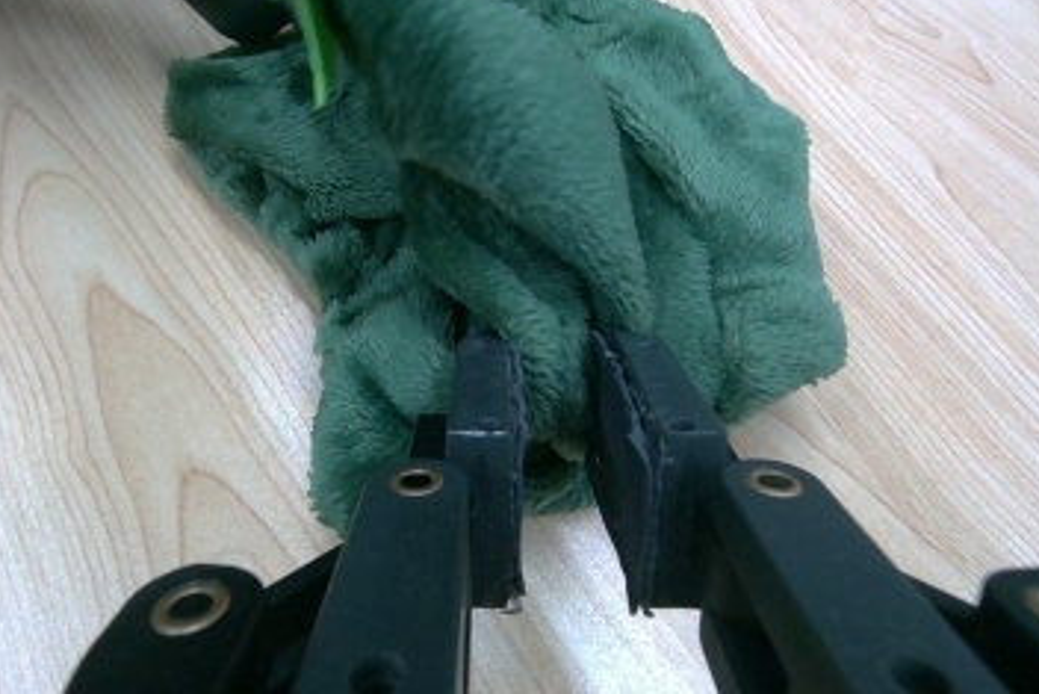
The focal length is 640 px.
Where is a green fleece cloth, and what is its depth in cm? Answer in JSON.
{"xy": [538, 184], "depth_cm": 9.1}
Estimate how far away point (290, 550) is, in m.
0.133
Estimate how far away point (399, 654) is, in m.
0.049
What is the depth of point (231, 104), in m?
0.152
